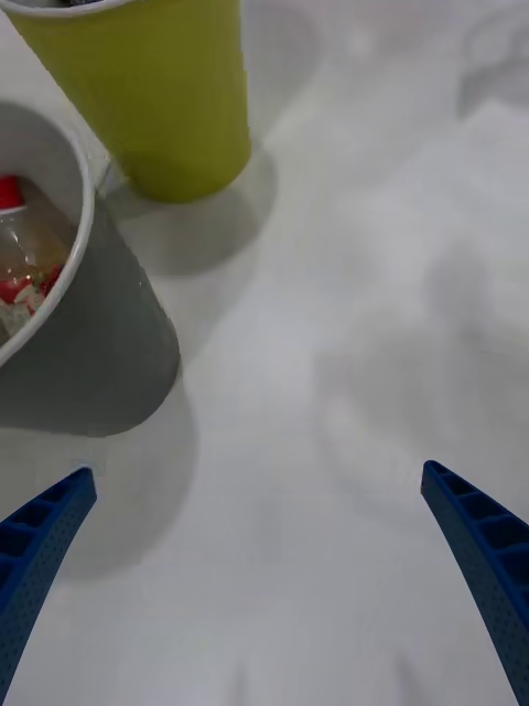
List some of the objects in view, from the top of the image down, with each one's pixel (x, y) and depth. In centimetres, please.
1. yellow-green bucket: [161, 83]; 34.8 cm
2. plastic bottle with red cap: [33, 257]; 32.0 cm
3. gray bucket: [100, 354]; 28.6 cm

